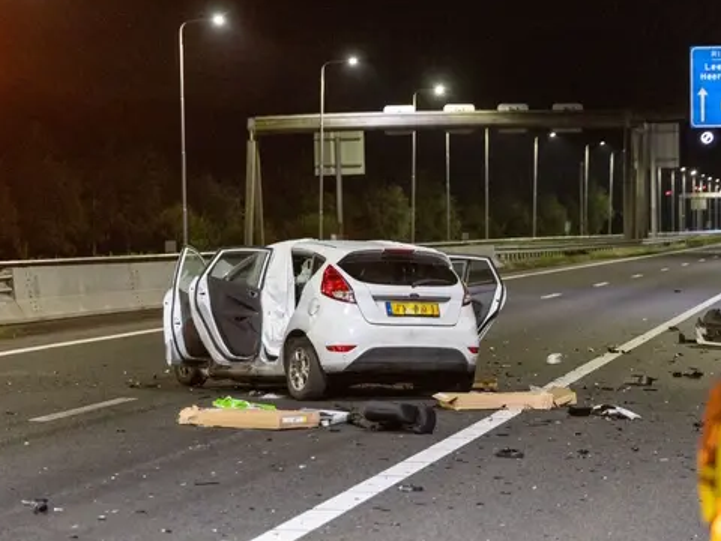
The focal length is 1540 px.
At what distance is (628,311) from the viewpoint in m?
27.2

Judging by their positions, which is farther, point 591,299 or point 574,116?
point 574,116

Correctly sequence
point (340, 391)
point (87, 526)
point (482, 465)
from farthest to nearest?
1. point (340, 391)
2. point (482, 465)
3. point (87, 526)

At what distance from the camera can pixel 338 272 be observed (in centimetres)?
1388

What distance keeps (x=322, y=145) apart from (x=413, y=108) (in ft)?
43.4

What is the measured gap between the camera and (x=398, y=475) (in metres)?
9.84

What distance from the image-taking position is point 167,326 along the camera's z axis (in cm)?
1481

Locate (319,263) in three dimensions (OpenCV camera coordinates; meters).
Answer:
(-0.38, -0.06, 14.30)

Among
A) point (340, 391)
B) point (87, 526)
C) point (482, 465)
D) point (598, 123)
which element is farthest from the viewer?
point (598, 123)

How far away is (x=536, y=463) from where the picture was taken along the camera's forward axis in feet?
33.9

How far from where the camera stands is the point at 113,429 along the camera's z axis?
12.1 m

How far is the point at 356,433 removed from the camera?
11852mm

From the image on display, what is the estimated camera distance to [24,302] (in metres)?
25.4

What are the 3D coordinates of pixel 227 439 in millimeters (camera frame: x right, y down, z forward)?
(-984, 1252, 11490)

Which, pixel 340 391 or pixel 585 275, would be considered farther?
pixel 585 275

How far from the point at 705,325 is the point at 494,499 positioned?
1195 centimetres

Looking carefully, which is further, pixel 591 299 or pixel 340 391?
pixel 591 299

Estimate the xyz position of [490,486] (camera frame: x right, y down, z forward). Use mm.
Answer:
(796, 1320, 9436)

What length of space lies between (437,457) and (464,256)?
5.12 m

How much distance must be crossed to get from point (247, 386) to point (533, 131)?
55.0 metres

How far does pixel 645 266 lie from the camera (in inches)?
2055

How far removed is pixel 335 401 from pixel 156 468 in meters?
3.86

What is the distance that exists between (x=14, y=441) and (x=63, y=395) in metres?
2.96
